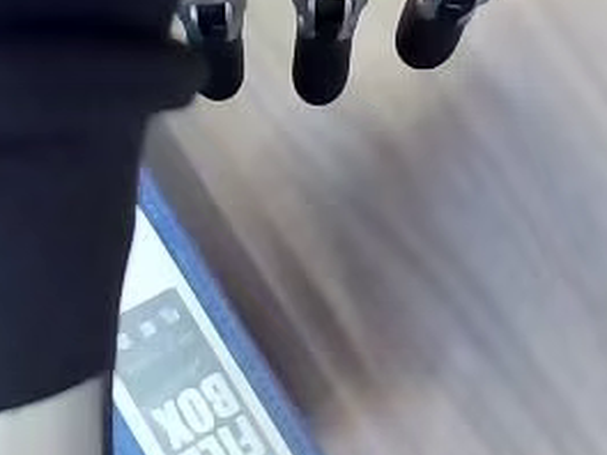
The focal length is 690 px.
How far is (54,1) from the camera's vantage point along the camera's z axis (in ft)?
0.150

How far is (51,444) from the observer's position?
54 mm

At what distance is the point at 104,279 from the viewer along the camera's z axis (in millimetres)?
57

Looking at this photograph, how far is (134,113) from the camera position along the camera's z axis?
56 mm

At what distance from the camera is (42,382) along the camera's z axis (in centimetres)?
5.1

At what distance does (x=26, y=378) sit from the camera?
50mm

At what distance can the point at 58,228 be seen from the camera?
0.049 m
